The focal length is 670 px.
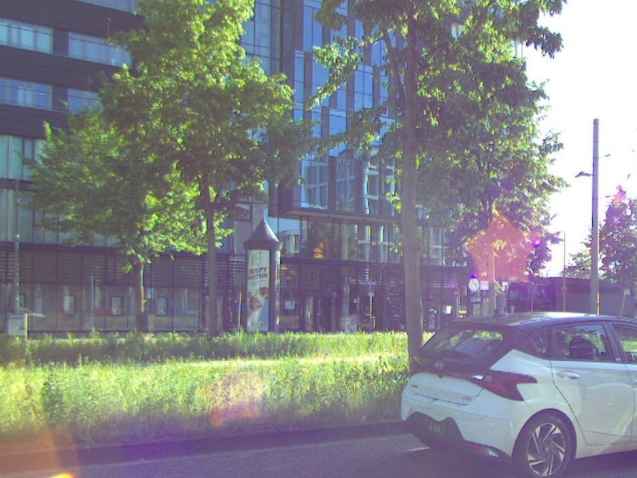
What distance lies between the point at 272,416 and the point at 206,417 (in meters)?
0.71

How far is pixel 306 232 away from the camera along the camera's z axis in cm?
5893

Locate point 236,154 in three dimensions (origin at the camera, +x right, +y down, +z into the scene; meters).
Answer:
(-2.29, -2.31, 19.96)

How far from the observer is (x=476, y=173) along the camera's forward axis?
23.0m

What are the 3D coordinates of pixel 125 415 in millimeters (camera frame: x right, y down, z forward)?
(-2009, 1783, 7217)

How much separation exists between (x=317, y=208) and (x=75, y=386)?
3990 centimetres

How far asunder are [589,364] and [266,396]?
3788 mm

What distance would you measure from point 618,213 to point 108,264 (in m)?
32.3

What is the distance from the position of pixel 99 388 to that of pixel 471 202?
56.9 feet

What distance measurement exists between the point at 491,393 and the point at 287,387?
317 cm

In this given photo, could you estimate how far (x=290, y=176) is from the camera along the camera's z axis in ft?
71.6

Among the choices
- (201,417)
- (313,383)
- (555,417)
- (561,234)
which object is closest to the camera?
(555,417)

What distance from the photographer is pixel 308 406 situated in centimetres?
770

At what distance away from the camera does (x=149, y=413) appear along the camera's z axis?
23.7ft

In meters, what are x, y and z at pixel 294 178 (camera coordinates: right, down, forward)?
(-0.70, -1.83, 22.06)

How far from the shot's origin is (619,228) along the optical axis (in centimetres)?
4264

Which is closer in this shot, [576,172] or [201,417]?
[201,417]

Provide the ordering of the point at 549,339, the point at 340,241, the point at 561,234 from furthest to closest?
the point at 340,241 → the point at 561,234 → the point at 549,339

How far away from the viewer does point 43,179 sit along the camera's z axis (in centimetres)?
2979

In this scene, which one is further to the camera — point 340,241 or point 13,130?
point 340,241

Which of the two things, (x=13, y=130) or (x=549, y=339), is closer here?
(x=549, y=339)

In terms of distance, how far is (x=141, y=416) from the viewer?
7.13m

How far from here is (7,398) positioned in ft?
25.6
